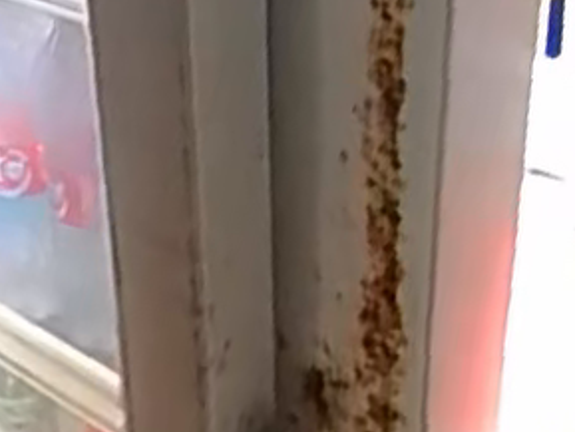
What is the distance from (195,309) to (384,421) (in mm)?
79

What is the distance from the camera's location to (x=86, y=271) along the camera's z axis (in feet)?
2.546

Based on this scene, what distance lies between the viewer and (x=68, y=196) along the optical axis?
0.699 metres

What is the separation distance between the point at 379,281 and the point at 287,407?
8.1 cm

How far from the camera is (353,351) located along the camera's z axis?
0.456 m

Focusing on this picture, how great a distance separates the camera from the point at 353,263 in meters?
0.439

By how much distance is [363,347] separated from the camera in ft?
1.480

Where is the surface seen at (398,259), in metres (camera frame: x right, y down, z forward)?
(0.035, 0.014, 0.424)

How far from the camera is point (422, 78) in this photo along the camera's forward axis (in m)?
0.387

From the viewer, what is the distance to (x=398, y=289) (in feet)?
1.399

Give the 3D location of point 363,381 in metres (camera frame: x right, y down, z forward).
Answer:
(0.026, 0.058, 0.459)

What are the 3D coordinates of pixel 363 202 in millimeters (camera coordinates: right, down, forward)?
(24, -4, 425)

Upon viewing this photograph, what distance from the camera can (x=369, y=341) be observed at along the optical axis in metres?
0.447

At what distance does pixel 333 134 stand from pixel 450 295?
13.2cm

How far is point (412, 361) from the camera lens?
44.0 centimetres

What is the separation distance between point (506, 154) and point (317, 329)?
4.03 inches

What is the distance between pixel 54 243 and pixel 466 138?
13.98 inches

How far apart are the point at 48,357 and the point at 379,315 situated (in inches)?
14.52
